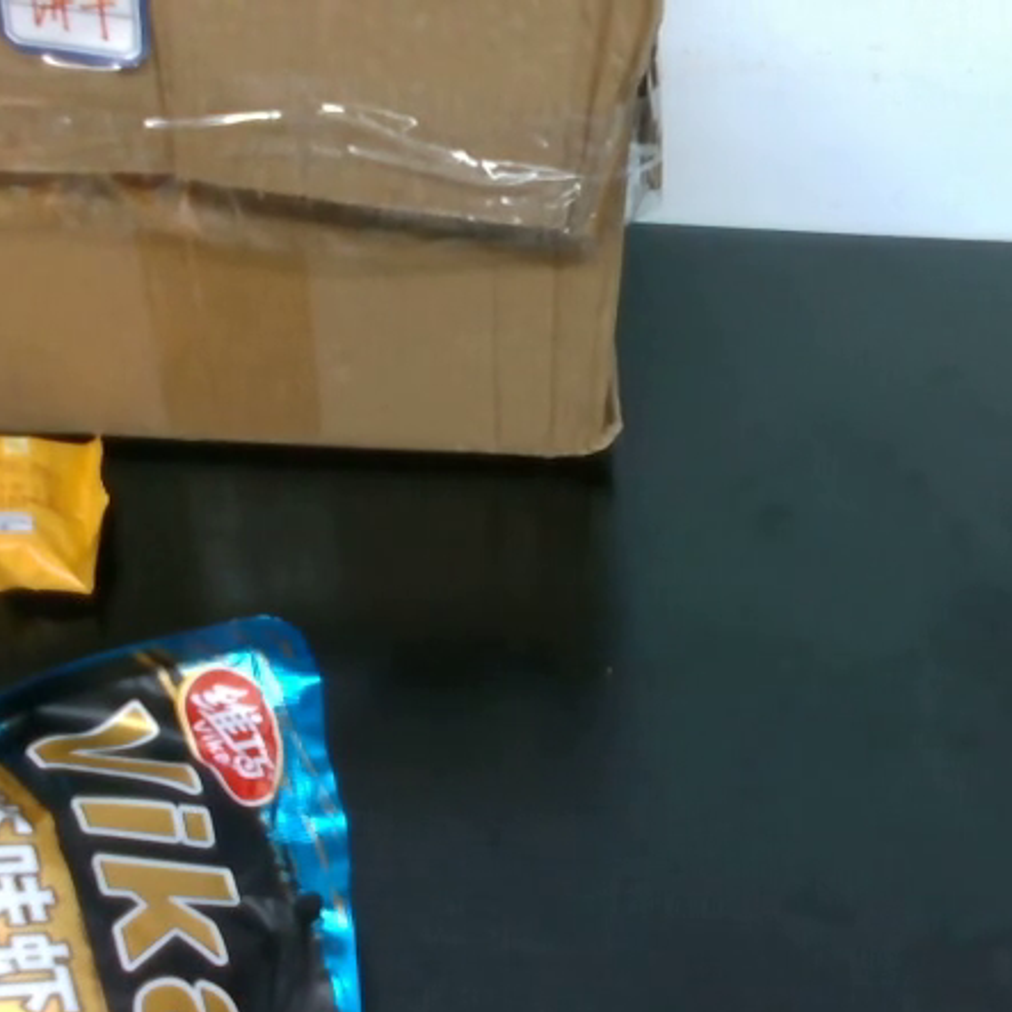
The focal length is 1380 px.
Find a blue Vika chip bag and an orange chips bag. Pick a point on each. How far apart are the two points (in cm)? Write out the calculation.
Blue Vika chip bag: at (154, 935), depth ≈ 31.4 cm
Orange chips bag: at (28, 492), depth ≈ 42.0 cm
Offset across the image ≈ 13.2 cm
Depth offset = 42.0 - 31.4 = 10.6 cm
Total distance = √(offset across the image² + depth offset²) = √(13.2² + 10.6²) = 16.9 cm
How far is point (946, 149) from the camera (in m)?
0.634
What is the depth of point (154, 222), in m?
0.411
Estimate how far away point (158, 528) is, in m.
0.454
